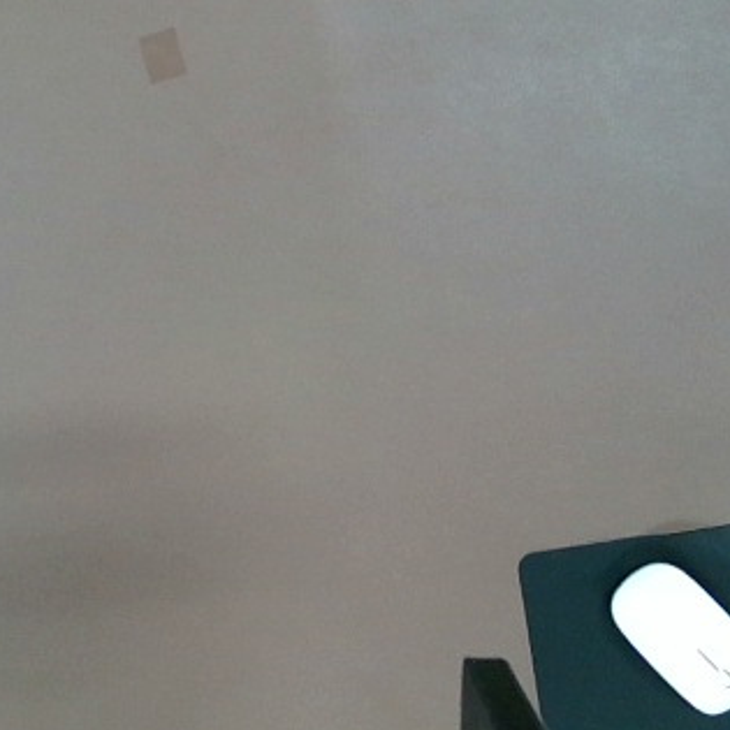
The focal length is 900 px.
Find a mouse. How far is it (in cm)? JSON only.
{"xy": [691, 640], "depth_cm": 56.8}
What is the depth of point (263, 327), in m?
0.580
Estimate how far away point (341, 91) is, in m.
0.559
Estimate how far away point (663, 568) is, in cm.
57.2
